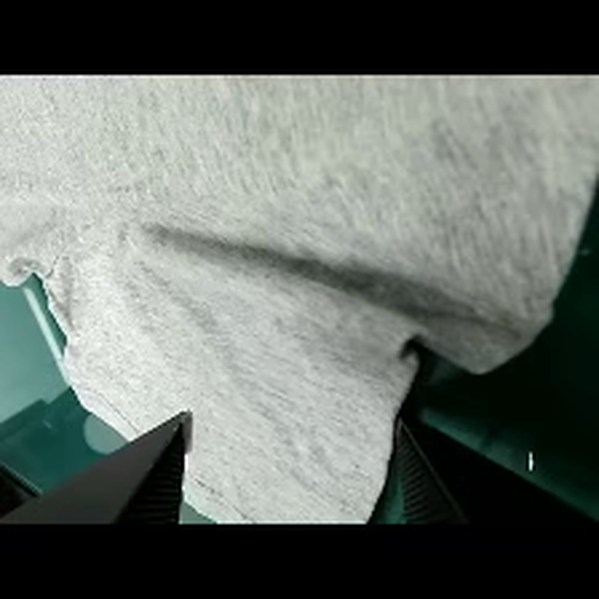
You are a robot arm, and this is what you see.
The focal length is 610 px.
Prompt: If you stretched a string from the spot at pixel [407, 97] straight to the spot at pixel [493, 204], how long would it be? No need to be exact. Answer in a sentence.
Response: A straight line from the spot at pixel [407, 97] to the spot at pixel [493, 204] would be 25 millimetres long.

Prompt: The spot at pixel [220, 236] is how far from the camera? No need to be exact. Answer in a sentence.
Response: Along the camera's viewing axis, the spot at pixel [220, 236] is 173 millimetres out.

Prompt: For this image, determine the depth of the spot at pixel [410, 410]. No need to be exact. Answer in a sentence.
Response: The estimated depth of the spot at pixel [410, 410] from the camera is 155 millimetres.

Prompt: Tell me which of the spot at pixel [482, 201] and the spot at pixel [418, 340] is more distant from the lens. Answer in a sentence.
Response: Given the spot at pixel [482, 201] and the spot at pixel [418, 340], the farther one from the lens is the spot at pixel [418, 340].

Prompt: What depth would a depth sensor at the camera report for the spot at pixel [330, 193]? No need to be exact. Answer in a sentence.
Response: Looking through the camera, the spot at pixel [330, 193] is about 137 millimetres away.

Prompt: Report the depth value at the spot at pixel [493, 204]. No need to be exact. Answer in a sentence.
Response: Relative to the camera, the spot at pixel [493, 204] sits at a depth of 112 millimetres.

